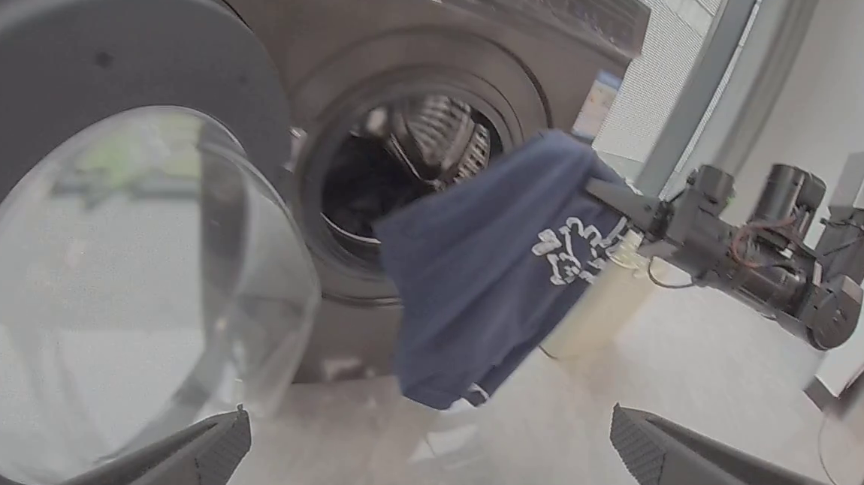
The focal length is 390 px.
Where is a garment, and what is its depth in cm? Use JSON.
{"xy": [490, 262], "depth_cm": 35.6}
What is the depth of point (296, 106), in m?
0.43
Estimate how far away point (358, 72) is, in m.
0.43
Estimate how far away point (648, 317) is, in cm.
134.4
